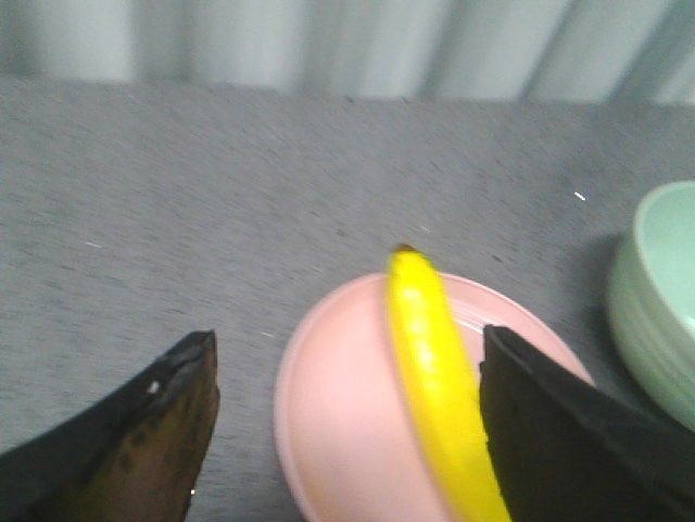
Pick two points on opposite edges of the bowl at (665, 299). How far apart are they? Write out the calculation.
True size ≈ 13.6 cm
Edge pixels: (651, 191), (651, 396)
Size in the image = 396 - 191 = 205 px
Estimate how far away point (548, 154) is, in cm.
55.9
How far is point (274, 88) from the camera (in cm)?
52.7
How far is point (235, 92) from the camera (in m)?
0.509
